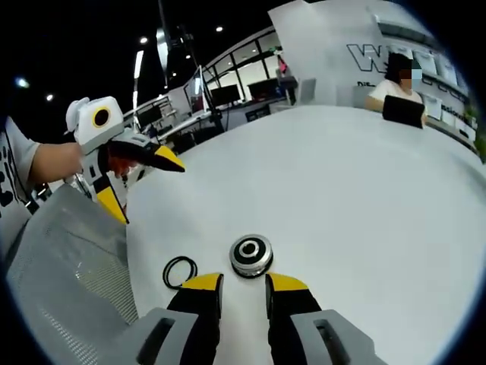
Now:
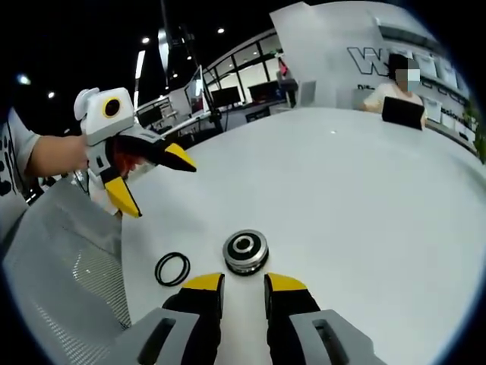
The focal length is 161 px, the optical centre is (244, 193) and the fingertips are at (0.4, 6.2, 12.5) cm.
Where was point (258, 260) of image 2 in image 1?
[263, 264]
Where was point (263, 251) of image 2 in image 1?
[268, 255]
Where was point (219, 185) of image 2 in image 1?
[221, 187]
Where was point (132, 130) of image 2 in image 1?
[123, 135]
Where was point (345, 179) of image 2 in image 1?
[346, 181]
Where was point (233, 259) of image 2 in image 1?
[239, 263]
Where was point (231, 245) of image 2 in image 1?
[238, 249]
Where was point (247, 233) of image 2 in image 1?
[253, 238]
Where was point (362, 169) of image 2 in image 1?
[363, 171]
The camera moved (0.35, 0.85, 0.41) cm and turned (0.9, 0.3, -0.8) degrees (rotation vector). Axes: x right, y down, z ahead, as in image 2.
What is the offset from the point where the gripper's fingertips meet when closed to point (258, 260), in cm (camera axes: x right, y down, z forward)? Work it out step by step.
Same point in image 1: (263, 264)
Lens distortion: small
Without the rotation = (263, 264) rotated by (-0.9, -0.3, 0.8) degrees = (261, 267)
Parallax in y = 267 - 260 = 7 px, too small to triangulate
Estimated depth ≈ 12.9 cm
Right of the camera ≈ 1.2 cm
Down from the camera ≈ 5.7 cm
Offset = (right, down, depth) - fingertips = (1.2, 5.7, 12.9) - (0.4, 6.2, 12.5) = (0.8, -0.5, 0.4) cm
Between the fingers? yes
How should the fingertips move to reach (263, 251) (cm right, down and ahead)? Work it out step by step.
Same point in image 1: (268, 255)
Lens distortion: small
Without the rotation = (268, 255) rotated by (-0.9, -0.3, 0.8) degrees = (266, 258)
Parallax in y = 258 - 251 = 7 px, too small to triangulate
Estimated depth ≈ 13.3 cm
Right of the camera ≈ 1.7 cm
Down from the camera ≈ 5.0 cm
Offset = (right, down, depth) - fingertips = (1.7, 5.0, 13.3) - (0.4, 6.2, 12.5) = (1.3, -1.2, 0.8) cm
Between the fingers? maybe
